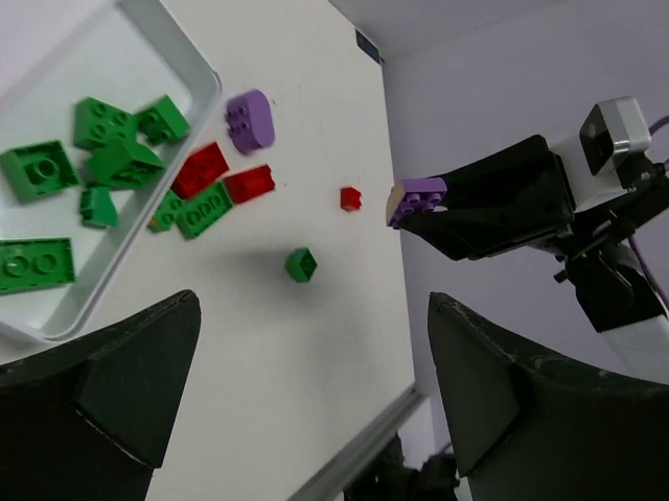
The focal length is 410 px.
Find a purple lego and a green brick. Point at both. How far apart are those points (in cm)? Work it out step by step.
Purple lego: at (249, 112), depth ≈ 43.0 cm
Green brick: at (38, 169), depth ≈ 25.7 cm
Difference across the image ≈ 14.0 cm
Depth difference = 43.0 - 25.7 = 17.3 cm
Total distance = sqrt(difference across the image^2 + depth difference^2) = sqrt(14.0^2 + 17.3^2) = 22.3 cm
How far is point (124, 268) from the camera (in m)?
0.33
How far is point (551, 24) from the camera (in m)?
0.75
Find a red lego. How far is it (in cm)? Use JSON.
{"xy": [205, 166], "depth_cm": 38.5}
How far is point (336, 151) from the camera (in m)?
0.65
